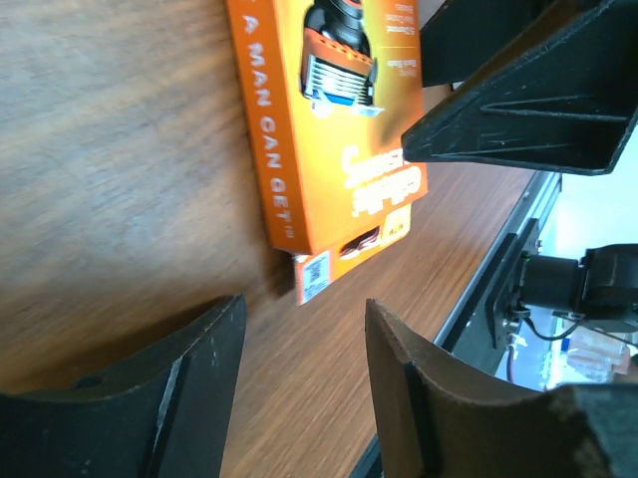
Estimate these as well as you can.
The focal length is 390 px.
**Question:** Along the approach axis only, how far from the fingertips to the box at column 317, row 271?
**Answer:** 2.3 cm forward.

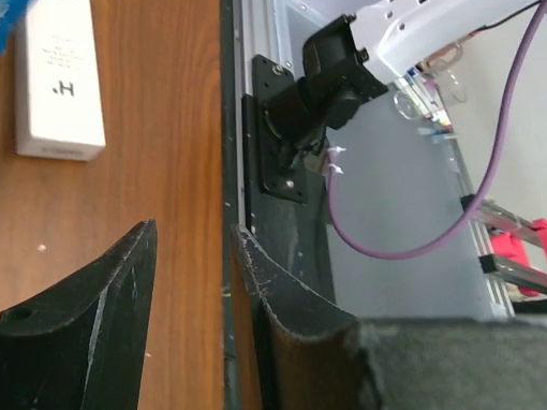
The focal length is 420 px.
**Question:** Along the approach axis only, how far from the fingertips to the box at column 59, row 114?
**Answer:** 15.3 cm forward.

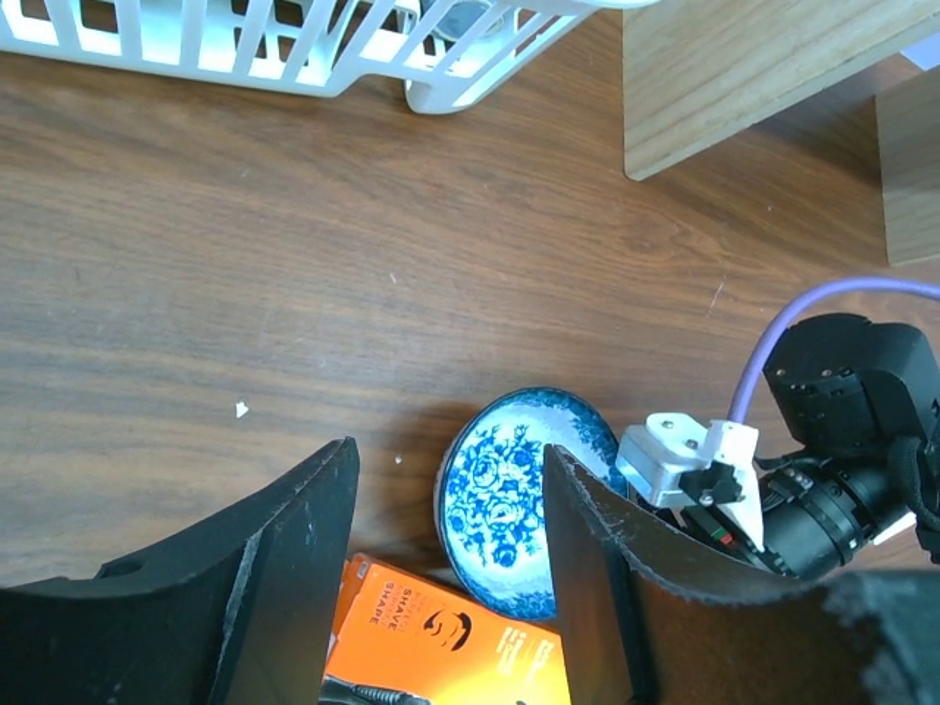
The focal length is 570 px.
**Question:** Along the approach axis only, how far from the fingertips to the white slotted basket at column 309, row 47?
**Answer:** 18.7 cm forward.

